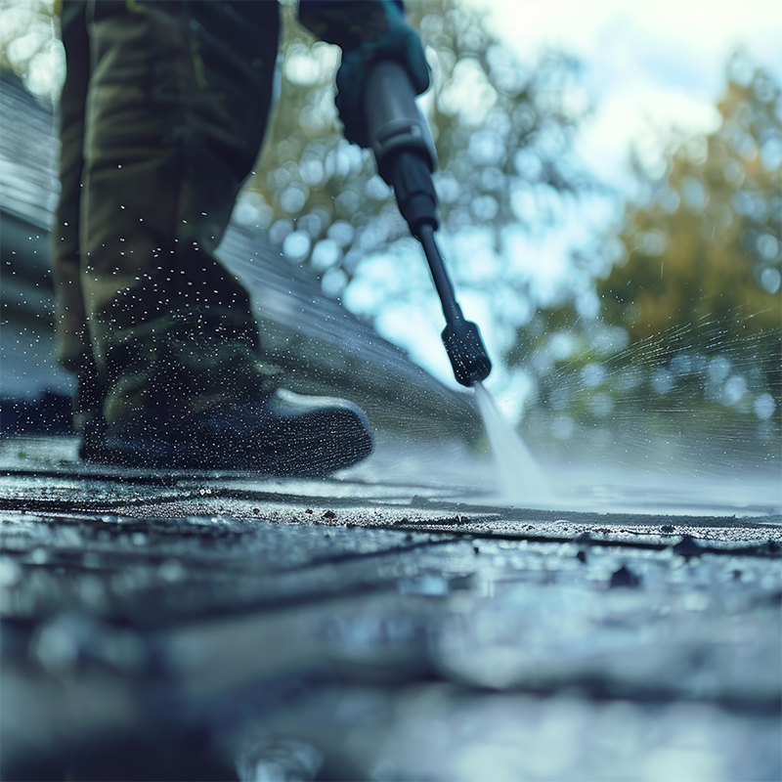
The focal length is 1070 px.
true distance the black work boot near column 217, row 410 to the pressure washer wand near column 418, row 201: 30.4 cm
the black work boot near column 217, row 410 distance from viewpoint: 110.8 cm
range to the pressure washer wand: 113.6 cm
